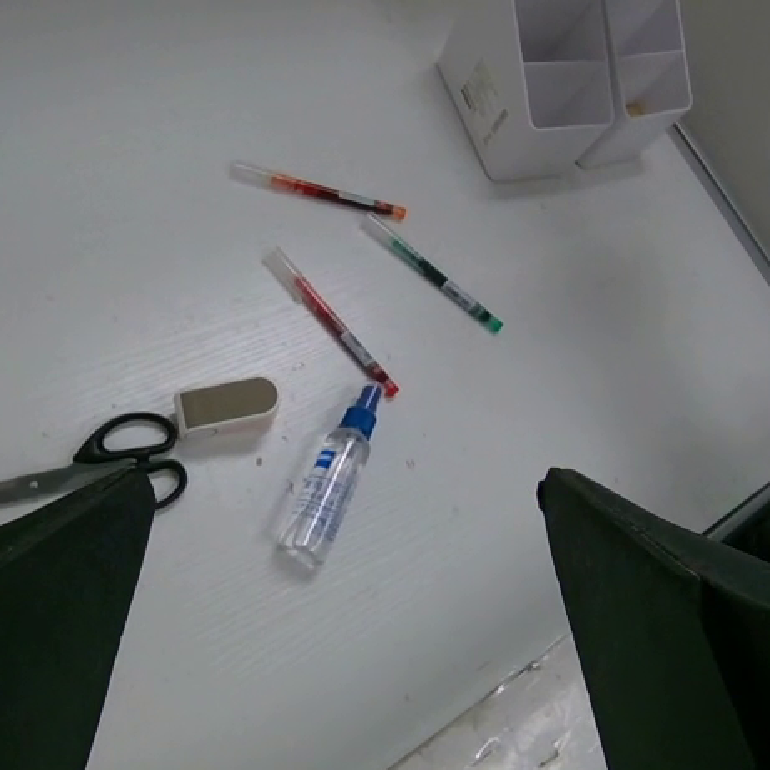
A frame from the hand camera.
(1) Which object has less sideways clearance from the picture's right border, the scissors or the blue-capped bottle at (324, 500)? Return JSON.
Solution: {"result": "the blue-capped bottle"}
(2) In a mirrored, selfie-style preview of this shot, which way from the scissors is the blue-capped bottle at (324, 500): right or left? Return JSON.
Solution: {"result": "left"}
